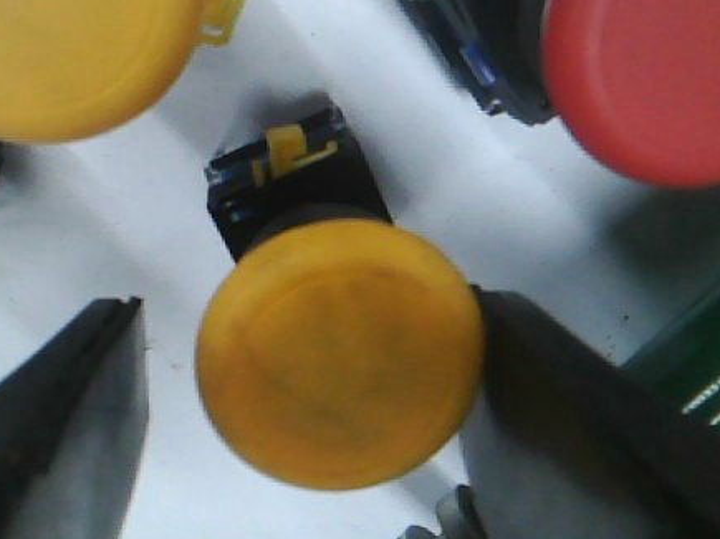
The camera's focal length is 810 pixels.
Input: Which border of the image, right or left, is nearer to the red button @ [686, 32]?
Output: Right.
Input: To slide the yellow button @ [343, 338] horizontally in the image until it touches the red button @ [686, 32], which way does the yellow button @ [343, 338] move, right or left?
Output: Right.
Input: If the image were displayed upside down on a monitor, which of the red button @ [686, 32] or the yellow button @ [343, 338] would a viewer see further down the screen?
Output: The red button.
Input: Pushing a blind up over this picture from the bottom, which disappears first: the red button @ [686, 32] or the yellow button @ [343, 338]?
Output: The yellow button.
